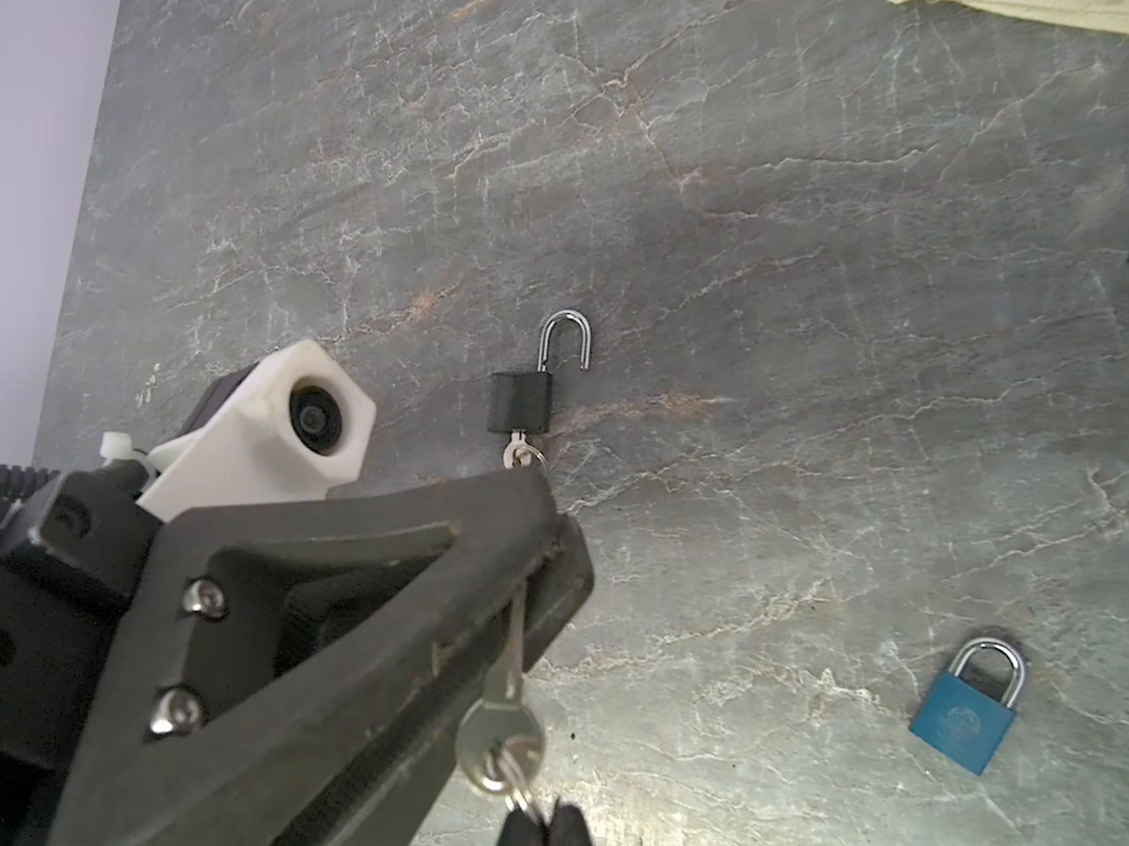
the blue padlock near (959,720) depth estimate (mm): 229
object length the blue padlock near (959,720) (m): 0.043
